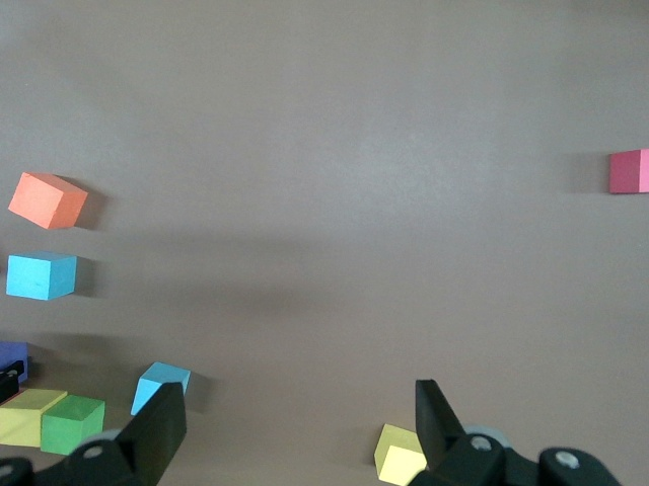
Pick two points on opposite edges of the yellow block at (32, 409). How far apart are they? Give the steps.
Actual span ≈ 8.1 cm
Opposite edges: (31, 445), (33, 390)
Span in the image = sqrt((33 - 31)^2 + (445 - 390)^2) = 55 px
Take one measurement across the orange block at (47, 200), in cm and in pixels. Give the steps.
Actual span ≈ 7.6 cm
Opposite edges: (36, 222), (59, 177)
Span in the image = sqrt((59 - 36)^2 + (222 - 177)^2) = 51 px
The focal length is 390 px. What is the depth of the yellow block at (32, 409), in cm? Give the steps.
Distance = focal length * actual span / span in the image = 390 * 8.1 / 55 = 57.4 cm
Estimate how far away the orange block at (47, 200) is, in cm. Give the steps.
Distance = focal length * actual span / span in the image = 390 * 7.6 / 51 = 58.1 cm
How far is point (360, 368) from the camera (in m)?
0.63
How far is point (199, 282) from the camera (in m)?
0.62
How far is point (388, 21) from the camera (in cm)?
57.3
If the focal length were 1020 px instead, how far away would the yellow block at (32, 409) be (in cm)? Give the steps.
Distance = focal length * actual span / span in the image = 1020 * 8.1 / 55 = 150.2 cm
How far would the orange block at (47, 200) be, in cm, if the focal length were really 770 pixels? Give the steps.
Distance = focal length * actual span / span in the image = 770 * 7.6 / 51 = 114.7 cm
